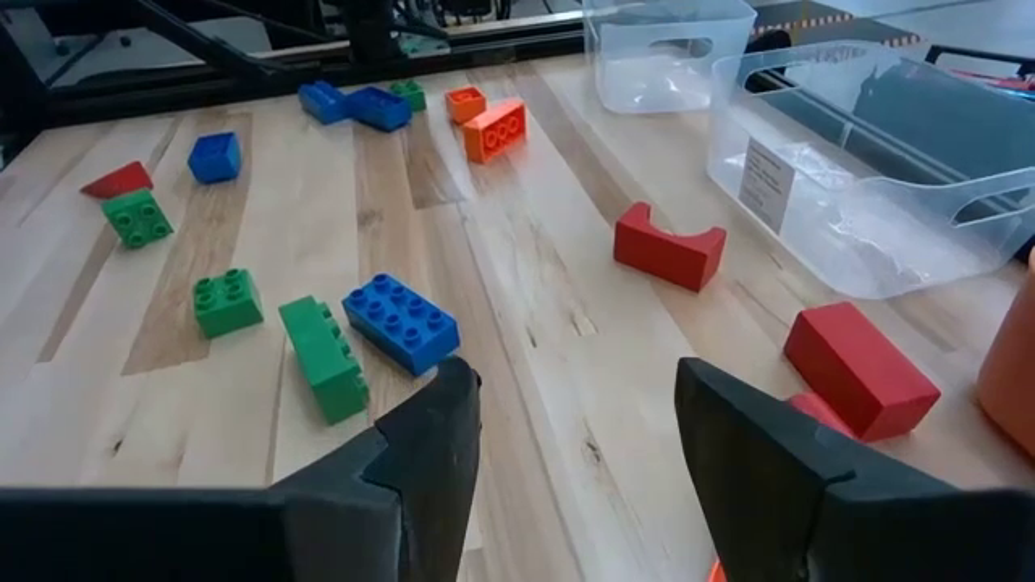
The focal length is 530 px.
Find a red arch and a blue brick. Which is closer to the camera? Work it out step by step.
Red arch: at (670, 248), depth ≈ 31.3 cm
Blue brick: at (398, 317), depth ≈ 28.1 cm
Comparison: 28.1 < 31.3
Answer: blue brick
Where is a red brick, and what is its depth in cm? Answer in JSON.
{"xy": [862, 371], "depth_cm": 23.3}
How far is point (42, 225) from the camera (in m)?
0.411
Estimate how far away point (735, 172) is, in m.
0.384
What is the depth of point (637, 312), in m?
0.308
